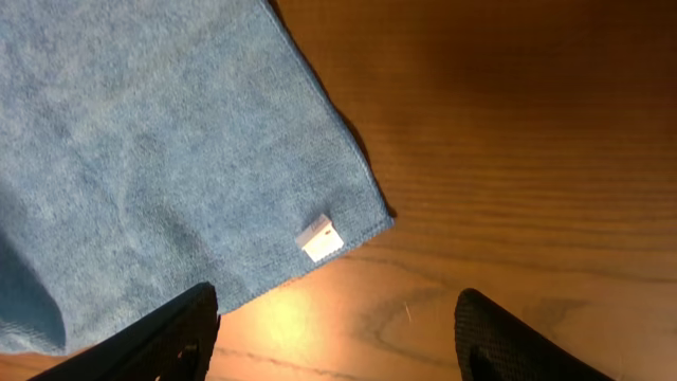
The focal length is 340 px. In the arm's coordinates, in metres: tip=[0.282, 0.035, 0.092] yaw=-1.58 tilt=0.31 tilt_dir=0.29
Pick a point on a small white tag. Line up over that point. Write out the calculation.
Small white tag: at (321, 241)
Spot straight below the gripper: (353, 225)
Gap right in the image ≈ -0.019 m
Gap up in the image ≈ -0.011 m
Image right, in the arm's axes = (cos(yaw), sin(yaw)) = (cos(-1.58), sin(-1.58)) = (-0.009, -1.000)
Image up, in the arm's axes = (-sin(yaw), cos(yaw)) = (1.000, -0.009)
Move = gap right * image right + gap up * image up = -0.019 * (-0.009, -1.000) + (-0.011) * (1.000, -0.009) = (-0.011, 0.019) m
Goal = tip + move = (0.282, 0.035) + (-0.011, 0.019) = (0.271, 0.054) m
Length of the move = sqrt((-0.011)^2 + 0.019^2) = 0.022 m
Lined up before the move (within 0.02 m)? 0.022 >= 0.02, so no
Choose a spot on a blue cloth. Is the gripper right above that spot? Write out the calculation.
Blue cloth: at (180, 151)
Spot straight below the gripper: (353, 225)
Gap right in the image ≈ -0.103 m
Gap up in the image ≈ 0.041 m
Image right, in the arm's axes = (cos(yaw), sin(yaw)) = (cos(-1.58), sin(-1.58)) = (-0.009, -1.000)
Image up, in the arm's axes = (-sin(yaw), cos(yaw)) = (1.000, -0.009)
Move = gap right * image right + gap up * image up = -0.103 * (-0.009, -1.000) + 0.041 * (1.000, -0.009) = (0.042, 0.103) m
Goal = tip + move = (0.282, 0.035) + (0.042, 0.103) = (0.324, 0.138) m
Length of the move = sqrt(0.042^2 + 0.103^2) = 0.111 m
Lined up (within 0.02 m)? 0.111 >= 0.02, so no
